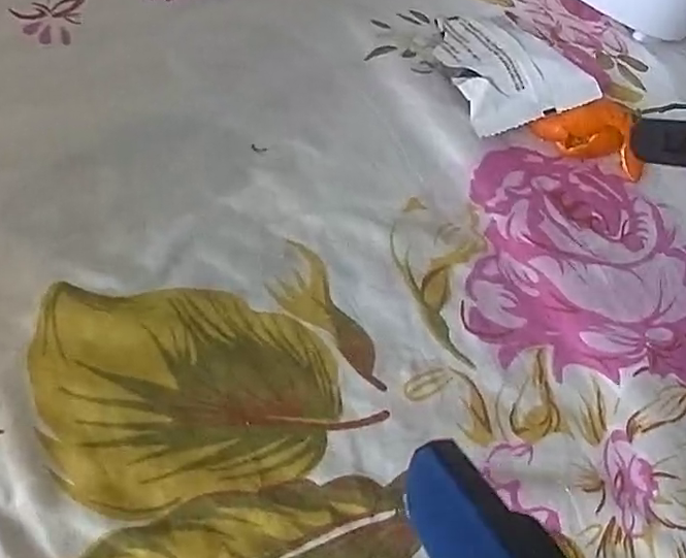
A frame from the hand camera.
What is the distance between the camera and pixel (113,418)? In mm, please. 189 mm
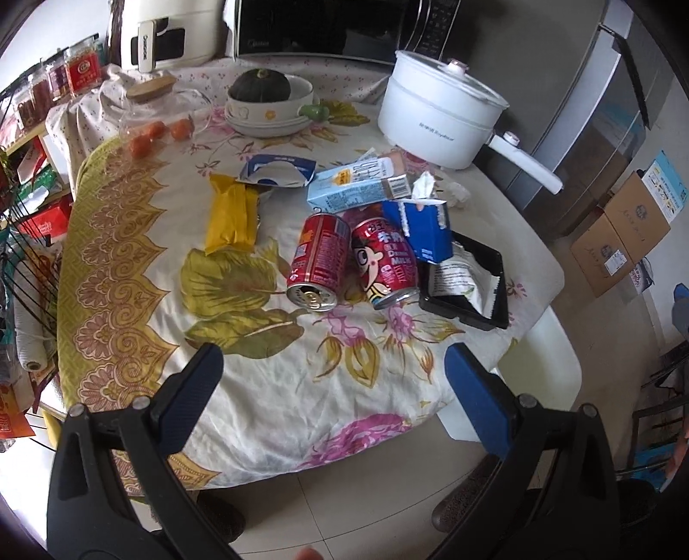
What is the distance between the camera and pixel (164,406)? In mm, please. 64 mm
